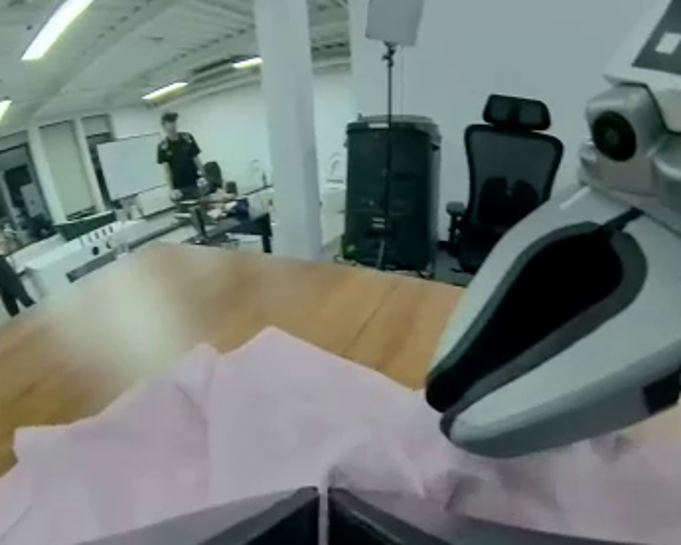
Query: What is the true 3D distance from the spot at (285, 143) to the spot at (411, 360)?
Result: 1949 mm
Query: Are the camera and the spot at (285, 143) separated by more than 3500 mm? Answer yes or no.
Result: No
Query: Please tell me the depth of the spot at (208, 478) as seen from the camera.
Result: 127 mm
Query: Can you measure the spot at (208, 478) to the spot at (279, 307)?
Result: 202 mm
